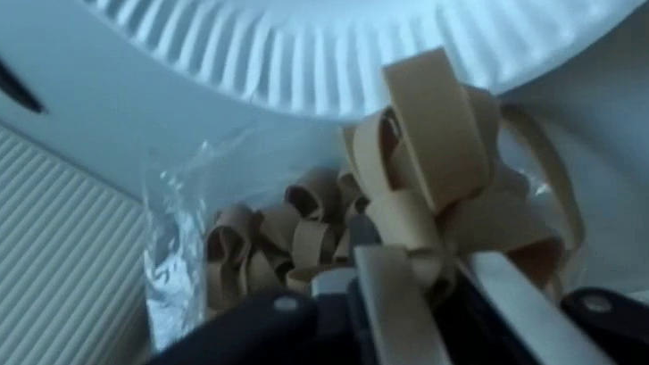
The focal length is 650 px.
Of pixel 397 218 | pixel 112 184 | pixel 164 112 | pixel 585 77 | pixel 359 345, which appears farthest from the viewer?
pixel 112 184

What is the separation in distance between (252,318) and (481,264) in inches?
1.98

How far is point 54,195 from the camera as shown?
1.150ft

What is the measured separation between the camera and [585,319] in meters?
0.12

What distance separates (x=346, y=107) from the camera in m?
0.21

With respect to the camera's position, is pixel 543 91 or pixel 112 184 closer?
pixel 543 91

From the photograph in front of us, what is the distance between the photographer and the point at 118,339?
1.063 feet

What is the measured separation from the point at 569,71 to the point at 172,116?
17.2 centimetres

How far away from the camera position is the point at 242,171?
300 millimetres

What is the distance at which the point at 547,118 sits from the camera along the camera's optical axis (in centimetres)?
20.7

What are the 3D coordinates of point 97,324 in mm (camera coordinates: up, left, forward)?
(-71, 113, 320)

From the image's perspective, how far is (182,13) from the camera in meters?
0.22

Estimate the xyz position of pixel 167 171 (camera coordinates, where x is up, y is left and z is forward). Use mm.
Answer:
(6, 81, 333)

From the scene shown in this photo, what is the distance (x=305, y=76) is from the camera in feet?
0.69

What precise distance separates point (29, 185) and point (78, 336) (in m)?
0.09

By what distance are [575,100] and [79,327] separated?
24.7 centimetres

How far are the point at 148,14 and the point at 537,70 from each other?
0.13m

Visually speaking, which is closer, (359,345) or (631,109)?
(359,345)

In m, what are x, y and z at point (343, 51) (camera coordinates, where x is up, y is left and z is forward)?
(0.040, -0.005, 0.199)

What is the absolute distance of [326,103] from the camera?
0.21 metres

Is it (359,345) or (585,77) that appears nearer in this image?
(359,345)

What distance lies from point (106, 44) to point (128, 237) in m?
0.12

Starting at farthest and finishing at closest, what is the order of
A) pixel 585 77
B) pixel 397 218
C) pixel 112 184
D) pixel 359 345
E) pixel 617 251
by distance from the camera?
pixel 112 184 → pixel 617 251 → pixel 585 77 → pixel 397 218 → pixel 359 345
